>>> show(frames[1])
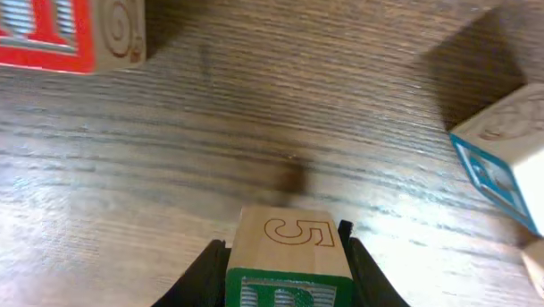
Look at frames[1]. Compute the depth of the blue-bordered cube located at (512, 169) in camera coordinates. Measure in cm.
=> around 8 cm
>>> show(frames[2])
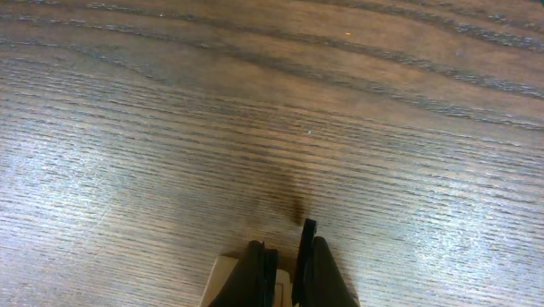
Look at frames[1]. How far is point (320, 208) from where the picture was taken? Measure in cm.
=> around 12 cm
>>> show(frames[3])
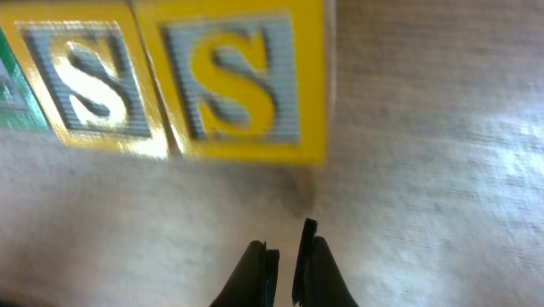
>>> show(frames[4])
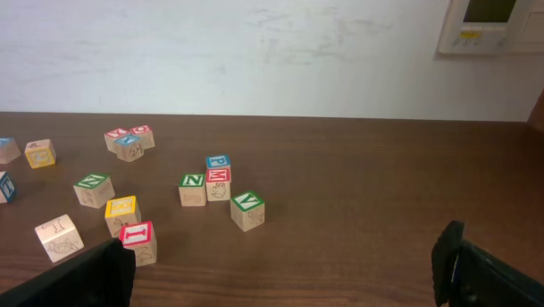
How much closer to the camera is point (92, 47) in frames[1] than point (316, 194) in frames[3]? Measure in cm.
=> 4 cm
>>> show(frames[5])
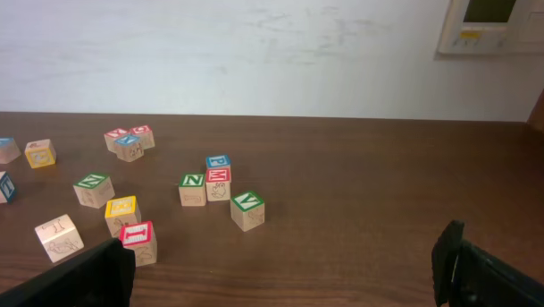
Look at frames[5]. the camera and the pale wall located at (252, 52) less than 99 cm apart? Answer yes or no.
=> yes
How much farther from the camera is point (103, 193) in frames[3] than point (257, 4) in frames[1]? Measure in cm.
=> 4 cm
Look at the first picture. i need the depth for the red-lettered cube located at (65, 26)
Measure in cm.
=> around 6 cm
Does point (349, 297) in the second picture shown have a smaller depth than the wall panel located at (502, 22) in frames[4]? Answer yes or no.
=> yes
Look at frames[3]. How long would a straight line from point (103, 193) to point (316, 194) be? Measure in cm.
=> around 9 cm
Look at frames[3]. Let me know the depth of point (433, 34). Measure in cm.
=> around 7 cm
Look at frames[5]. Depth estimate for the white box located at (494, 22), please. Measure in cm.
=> around 53 cm
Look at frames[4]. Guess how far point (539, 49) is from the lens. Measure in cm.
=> around 56 cm
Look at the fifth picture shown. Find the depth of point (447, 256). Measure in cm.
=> around 9 cm
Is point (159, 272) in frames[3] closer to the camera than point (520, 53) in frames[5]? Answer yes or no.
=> yes
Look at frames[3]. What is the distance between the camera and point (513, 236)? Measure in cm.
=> around 9 cm
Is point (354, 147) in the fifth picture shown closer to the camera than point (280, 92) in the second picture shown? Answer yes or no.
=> no
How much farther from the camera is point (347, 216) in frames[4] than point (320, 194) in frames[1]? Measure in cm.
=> 25 cm
